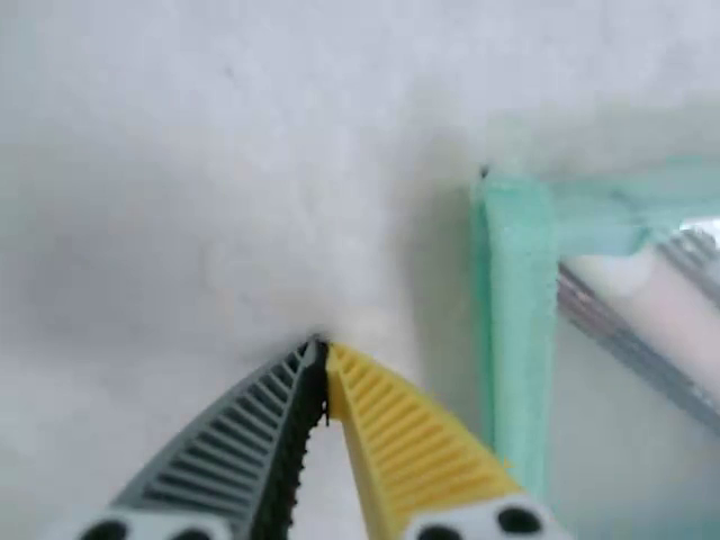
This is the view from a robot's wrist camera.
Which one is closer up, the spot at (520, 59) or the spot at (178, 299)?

spot at (520, 59)

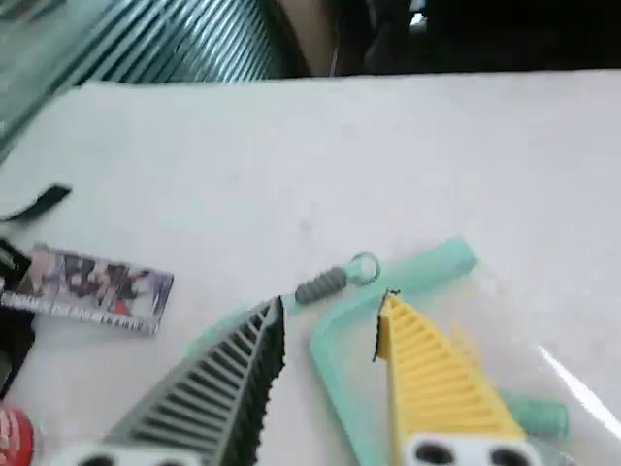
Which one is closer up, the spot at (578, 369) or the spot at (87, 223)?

spot at (578, 369)

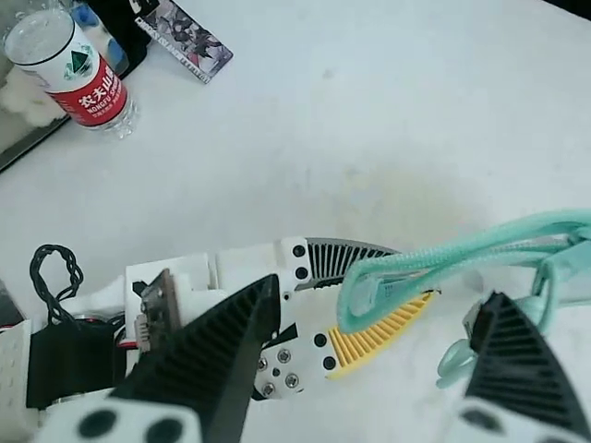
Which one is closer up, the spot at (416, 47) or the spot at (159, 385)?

spot at (159, 385)

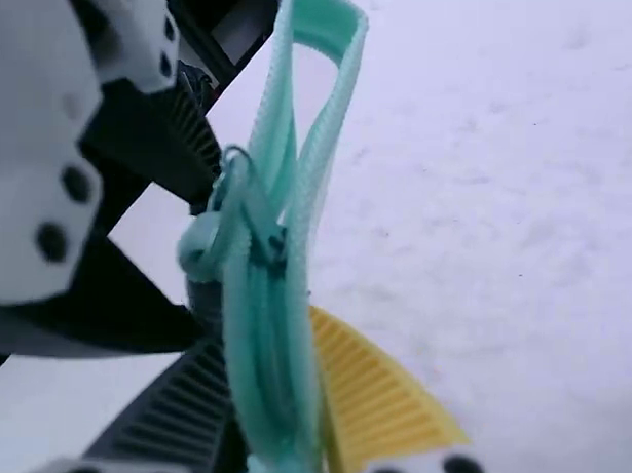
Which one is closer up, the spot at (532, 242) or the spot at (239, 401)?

spot at (239, 401)

